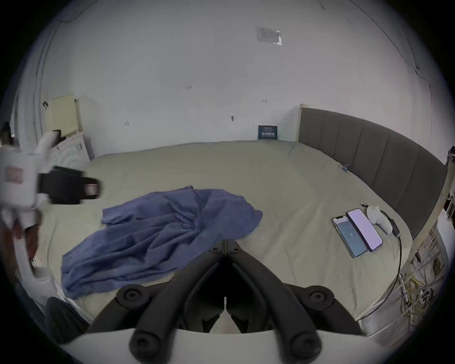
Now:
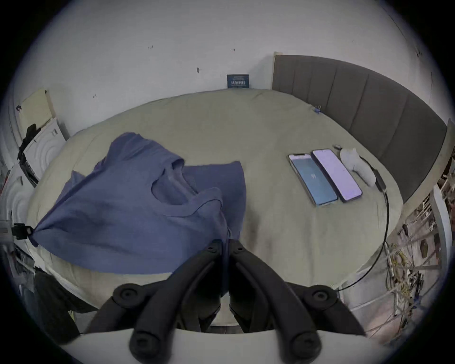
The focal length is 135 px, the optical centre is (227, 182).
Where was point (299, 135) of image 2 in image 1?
[336, 197]
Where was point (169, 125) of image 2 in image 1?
[222, 180]
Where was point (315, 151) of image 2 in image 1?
[349, 212]
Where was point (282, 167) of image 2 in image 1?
[330, 230]
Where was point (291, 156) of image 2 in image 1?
[334, 220]
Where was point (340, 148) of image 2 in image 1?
[366, 206]
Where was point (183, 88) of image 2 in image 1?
[217, 134]
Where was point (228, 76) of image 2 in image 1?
[259, 127]
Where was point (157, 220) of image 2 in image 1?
hidden
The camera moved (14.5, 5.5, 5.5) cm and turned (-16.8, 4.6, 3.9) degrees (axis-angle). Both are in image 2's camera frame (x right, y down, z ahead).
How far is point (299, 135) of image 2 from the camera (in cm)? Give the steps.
Same point in image 1: (336, 197)
Lens distortion: too large to triangulate
Estimated depth ≈ 35.3 cm
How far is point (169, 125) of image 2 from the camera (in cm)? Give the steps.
Same point in image 1: (222, 180)
Lens distortion: too large to triangulate
Estimated depth ≈ 43.1 cm
